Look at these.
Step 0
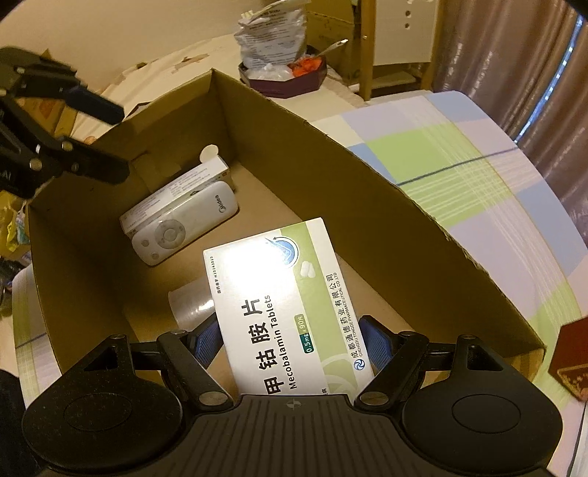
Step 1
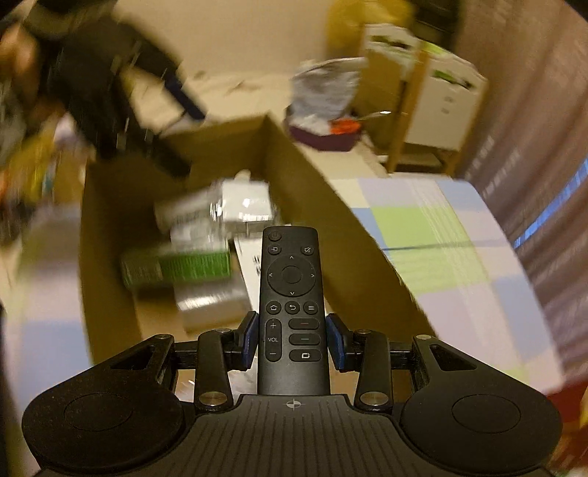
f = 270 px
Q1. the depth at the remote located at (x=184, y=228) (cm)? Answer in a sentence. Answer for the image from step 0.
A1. The range from the camera to the remote located at (x=184, y=228) is 25.3 cm.

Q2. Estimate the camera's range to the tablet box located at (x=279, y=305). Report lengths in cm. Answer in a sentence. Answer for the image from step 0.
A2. Judging by eye, the tablet box located at (x=279, y=305) is 11.8 cm from the camera.

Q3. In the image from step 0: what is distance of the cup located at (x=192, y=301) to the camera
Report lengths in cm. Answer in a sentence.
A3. The cup located at (x=192, y=301) lies at roughly 21.6 cm from the camera.

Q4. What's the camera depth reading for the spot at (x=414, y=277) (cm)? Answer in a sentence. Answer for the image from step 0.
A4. The range from the camera to the spot at (x=414, y=277) is 17.4 cm.

